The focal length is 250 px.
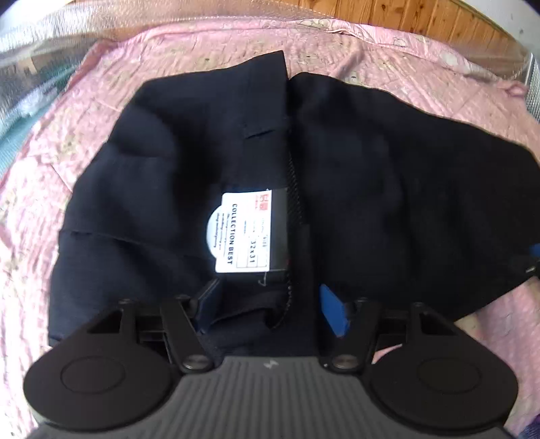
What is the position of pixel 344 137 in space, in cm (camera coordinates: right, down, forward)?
(6.8, -8.9, 22.1)

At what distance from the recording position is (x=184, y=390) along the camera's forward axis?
0.157 feet

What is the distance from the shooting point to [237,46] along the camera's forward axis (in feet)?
1.207

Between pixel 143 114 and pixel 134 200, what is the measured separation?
0.115 metres

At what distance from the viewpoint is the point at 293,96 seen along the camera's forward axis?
244 millimetres

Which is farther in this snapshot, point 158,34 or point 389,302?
point 158,34

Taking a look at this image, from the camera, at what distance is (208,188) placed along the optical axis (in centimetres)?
18.4

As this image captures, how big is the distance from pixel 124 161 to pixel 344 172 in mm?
185

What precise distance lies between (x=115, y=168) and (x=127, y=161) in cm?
1.2

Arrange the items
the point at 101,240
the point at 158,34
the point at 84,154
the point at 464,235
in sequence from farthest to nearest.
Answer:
the point at 158,34 → the point at 84,154 → the point at 464,235 → the point at 101,240

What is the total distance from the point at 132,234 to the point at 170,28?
20.36 inches

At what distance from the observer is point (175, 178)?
17.3cm

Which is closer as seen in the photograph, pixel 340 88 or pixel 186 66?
pixel 340 88

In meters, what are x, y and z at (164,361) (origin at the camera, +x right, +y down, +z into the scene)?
(-0.029, 0.035, 0.056)

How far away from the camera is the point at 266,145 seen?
19.3 cm

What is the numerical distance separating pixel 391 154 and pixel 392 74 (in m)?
0.260

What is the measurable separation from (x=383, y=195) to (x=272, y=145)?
9.9 centimetres

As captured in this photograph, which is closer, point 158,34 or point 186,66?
point 186,66

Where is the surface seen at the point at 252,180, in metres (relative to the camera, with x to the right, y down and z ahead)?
(-0.015, -0.036, 0.179)

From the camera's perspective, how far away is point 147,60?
1.157 feet

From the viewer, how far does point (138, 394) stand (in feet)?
0.142

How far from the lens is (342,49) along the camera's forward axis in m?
0.382

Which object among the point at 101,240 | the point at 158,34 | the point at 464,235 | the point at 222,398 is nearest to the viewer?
the point at 222,398
